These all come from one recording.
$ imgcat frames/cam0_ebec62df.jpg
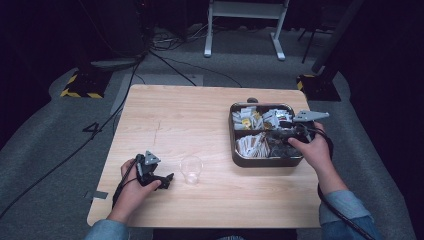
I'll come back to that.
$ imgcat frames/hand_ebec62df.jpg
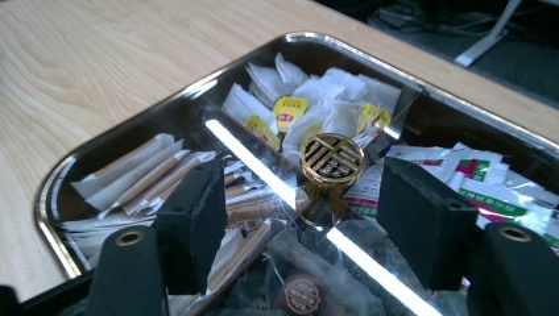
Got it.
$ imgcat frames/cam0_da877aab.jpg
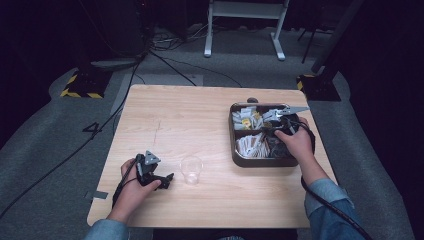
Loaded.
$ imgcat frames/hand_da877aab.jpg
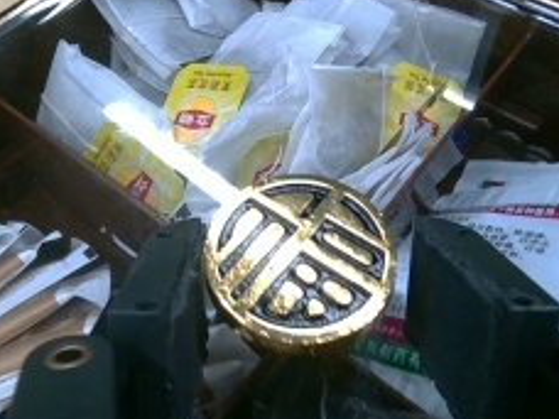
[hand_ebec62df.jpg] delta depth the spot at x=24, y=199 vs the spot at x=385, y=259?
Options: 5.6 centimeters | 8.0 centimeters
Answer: 8.0 centimeters
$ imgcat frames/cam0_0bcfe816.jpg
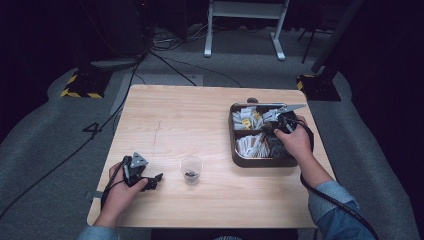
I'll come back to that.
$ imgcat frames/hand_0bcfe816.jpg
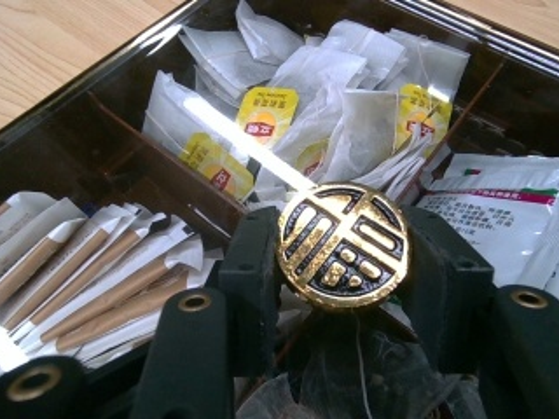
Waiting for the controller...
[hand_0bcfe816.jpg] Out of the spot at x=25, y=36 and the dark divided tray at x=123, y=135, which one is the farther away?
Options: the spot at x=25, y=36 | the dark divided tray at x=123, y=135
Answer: the spot at x=25, y=36
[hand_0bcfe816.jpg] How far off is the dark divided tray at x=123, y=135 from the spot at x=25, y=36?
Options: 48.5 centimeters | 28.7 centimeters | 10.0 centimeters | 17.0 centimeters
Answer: 17.0 centimeters
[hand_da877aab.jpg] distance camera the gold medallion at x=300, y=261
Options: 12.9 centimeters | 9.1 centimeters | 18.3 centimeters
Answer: 9.1 centimeters
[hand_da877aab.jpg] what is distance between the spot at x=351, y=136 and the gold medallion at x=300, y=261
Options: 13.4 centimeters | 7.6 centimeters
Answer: 7.6 centimeters
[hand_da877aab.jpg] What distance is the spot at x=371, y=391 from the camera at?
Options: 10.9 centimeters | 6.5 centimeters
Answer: 10.9 centimeters
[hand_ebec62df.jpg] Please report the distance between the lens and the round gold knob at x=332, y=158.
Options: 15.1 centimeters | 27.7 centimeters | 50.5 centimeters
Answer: 15.1 centimeters
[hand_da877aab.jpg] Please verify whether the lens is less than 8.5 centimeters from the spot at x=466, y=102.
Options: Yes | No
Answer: No
